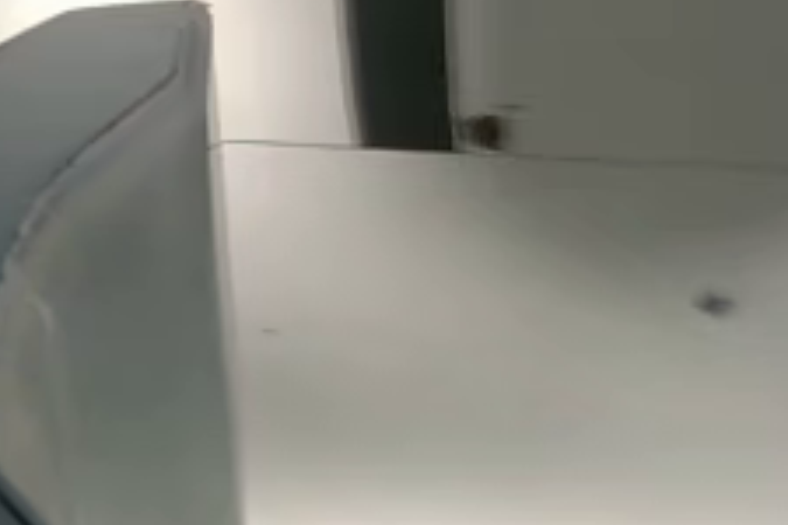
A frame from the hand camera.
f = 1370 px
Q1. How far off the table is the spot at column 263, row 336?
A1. ~0 cm

